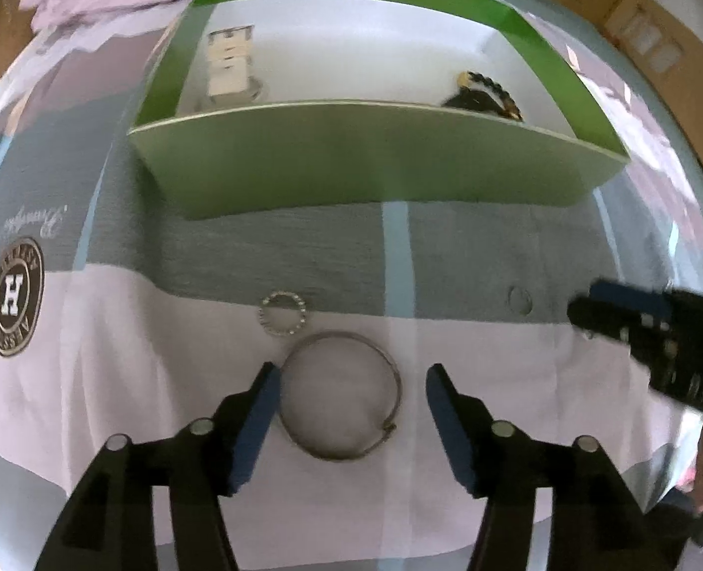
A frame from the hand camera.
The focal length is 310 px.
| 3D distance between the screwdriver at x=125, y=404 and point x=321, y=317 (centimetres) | Not in this picture |
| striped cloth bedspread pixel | x=102, y=397 |
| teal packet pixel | Not in view |
